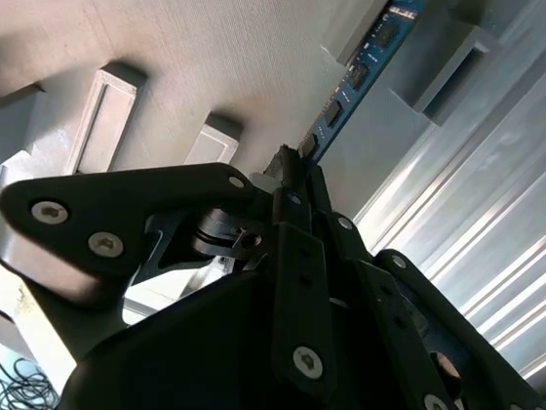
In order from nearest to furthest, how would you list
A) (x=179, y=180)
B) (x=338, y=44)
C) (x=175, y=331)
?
(x=175, y=331) → (x=179, y=180) → (x=338, y=44)

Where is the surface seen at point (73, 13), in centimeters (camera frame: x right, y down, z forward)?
(-8.0, -7.7, 15.2)

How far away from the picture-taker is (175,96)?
6.67 inches

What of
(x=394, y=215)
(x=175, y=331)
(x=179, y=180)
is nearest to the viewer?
(x=175, y=331)

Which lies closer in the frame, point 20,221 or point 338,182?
point 20,221

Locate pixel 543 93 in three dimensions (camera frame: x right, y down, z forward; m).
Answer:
(0.122, -0.050, 0.174)

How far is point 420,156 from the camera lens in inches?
7.48

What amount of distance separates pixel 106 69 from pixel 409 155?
0.466ft

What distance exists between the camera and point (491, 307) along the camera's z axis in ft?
0.80

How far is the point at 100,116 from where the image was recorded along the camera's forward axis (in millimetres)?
165

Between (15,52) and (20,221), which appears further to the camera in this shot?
(15,52)

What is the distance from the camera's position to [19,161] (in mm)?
188

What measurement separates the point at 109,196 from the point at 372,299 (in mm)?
66

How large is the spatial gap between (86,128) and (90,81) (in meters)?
0.02

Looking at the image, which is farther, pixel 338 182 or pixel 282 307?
pixel 338 182

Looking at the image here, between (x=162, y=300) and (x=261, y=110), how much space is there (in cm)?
14.1

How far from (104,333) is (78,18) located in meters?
0.14

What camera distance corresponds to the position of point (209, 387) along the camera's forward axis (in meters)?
0.06

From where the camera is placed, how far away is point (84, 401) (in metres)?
0.05

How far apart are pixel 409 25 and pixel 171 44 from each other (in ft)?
0.31

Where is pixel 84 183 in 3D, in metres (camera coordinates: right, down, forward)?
(-0.043, -0.005, 0.088)

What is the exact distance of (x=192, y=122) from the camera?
176 mm

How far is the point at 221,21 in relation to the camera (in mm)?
154
